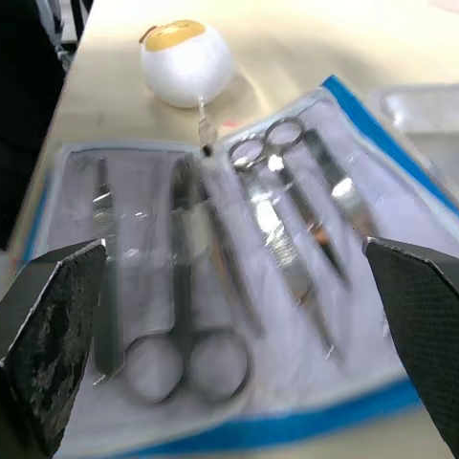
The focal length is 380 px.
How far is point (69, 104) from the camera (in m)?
0.280
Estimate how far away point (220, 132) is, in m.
0.251
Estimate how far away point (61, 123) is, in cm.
25.6
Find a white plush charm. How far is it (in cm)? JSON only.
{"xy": [187, 66], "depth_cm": 26.2}
